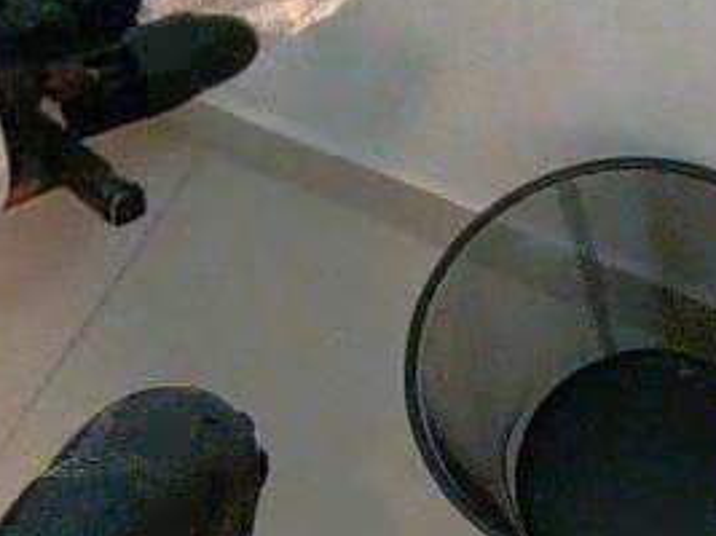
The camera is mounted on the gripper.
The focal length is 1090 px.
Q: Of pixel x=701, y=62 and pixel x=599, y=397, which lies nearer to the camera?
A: Pixel x=701, y=62 sits closer.
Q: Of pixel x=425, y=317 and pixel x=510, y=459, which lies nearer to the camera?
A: Pixel x=425, y=317 sits closer.
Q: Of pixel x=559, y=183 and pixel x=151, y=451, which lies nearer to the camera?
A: Pixel x=151, y=451 sits closer.
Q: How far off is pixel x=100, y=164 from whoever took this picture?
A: 33.3 cm from the camera.
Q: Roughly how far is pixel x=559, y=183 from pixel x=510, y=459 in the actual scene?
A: 23.5 cm
